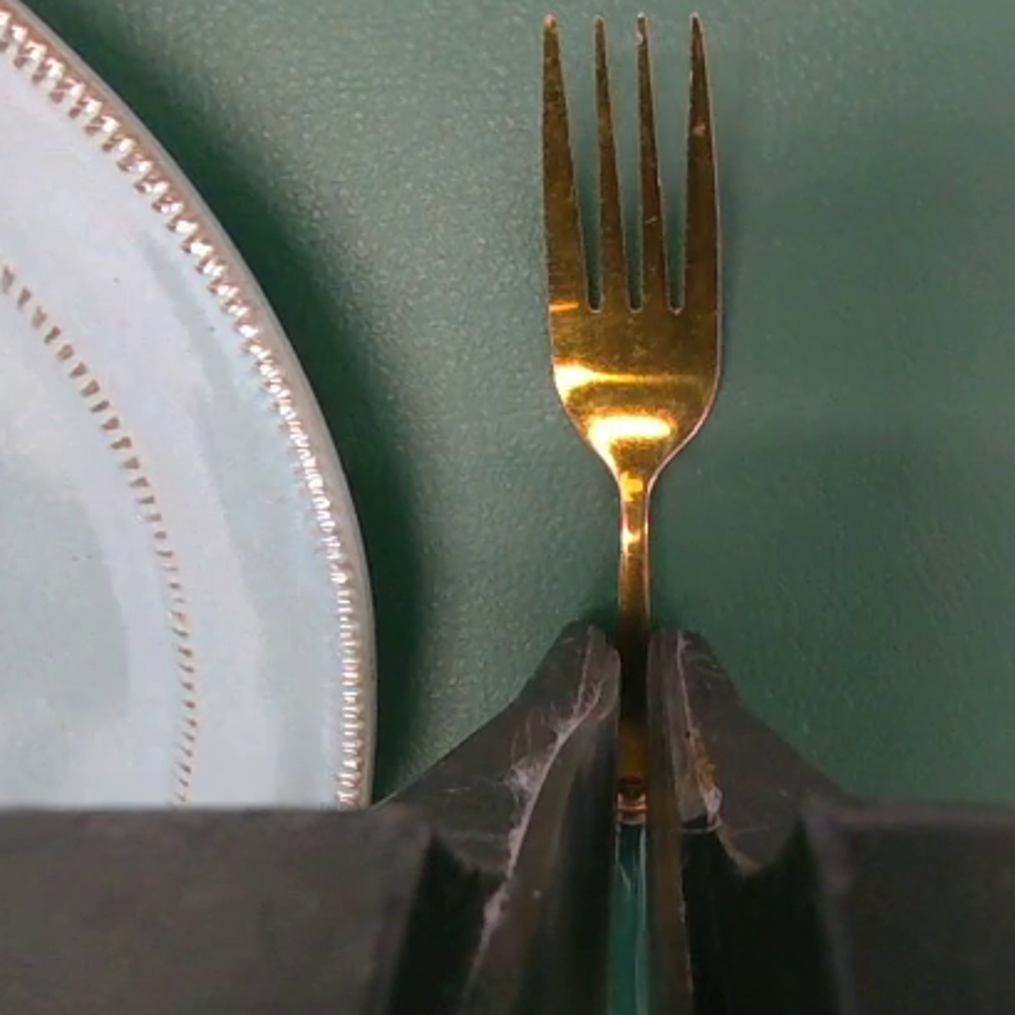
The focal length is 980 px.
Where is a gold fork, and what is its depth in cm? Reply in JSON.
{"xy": [634, 353], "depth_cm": 13.7}
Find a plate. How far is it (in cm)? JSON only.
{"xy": [120, 609], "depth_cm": 14.1}
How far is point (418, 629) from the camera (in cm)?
15.2
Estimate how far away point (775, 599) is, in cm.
15.3
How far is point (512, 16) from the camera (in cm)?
13.1
